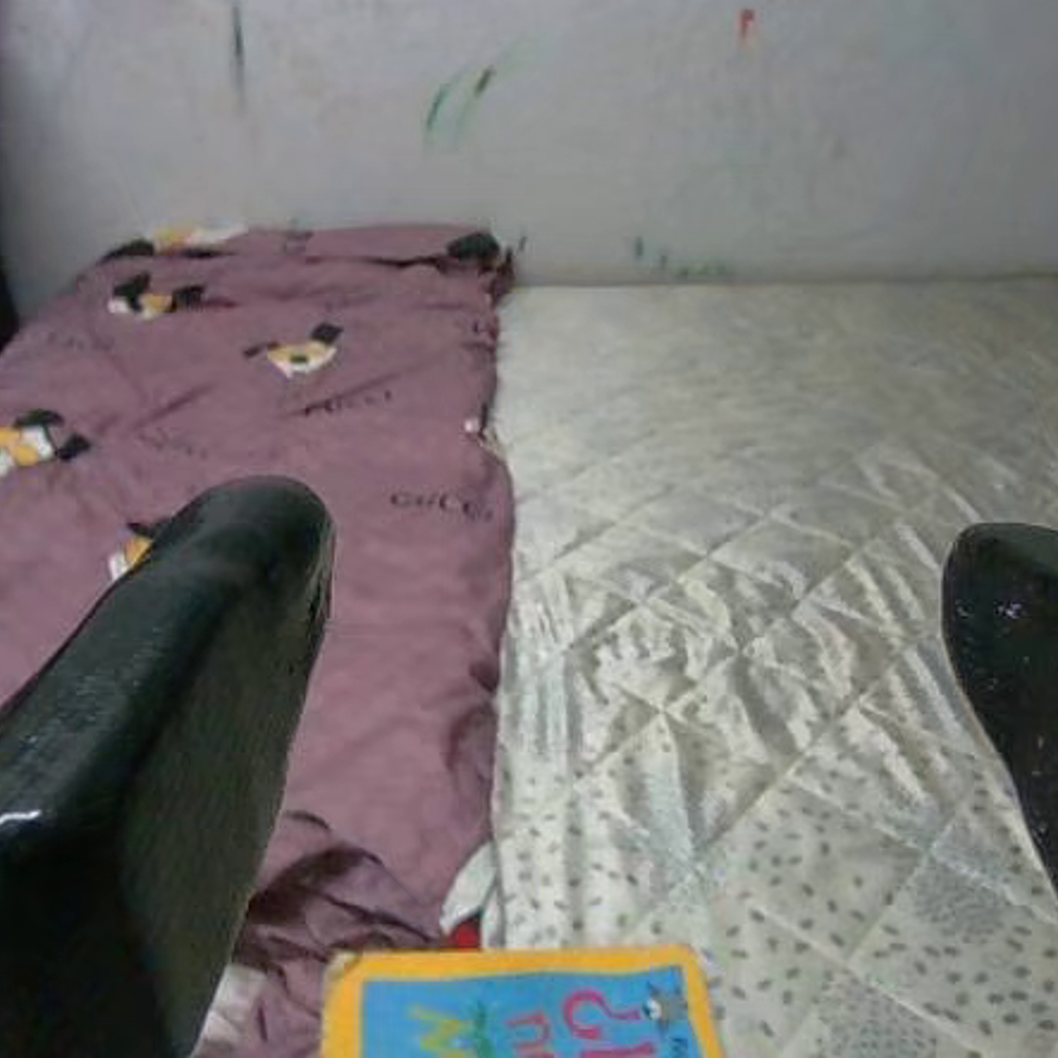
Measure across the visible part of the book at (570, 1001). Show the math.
Real size ≈ 18.3 cm
Endpoints: (325, 1001), (708, 1001)
Size in pixels = 708 - 325 = 383 px
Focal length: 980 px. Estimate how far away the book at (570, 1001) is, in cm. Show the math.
Distance = focal length · real size / size in pixels = 980 · 18.3 / 383 = 46.8 cm
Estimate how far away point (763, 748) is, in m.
0.65
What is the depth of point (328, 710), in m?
0.63
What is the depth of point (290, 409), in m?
1.04
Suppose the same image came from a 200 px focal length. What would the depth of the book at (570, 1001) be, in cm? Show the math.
Distance = focal length · real size / size in pixels = 200 · 18.3 / 383 = 9.6 cm
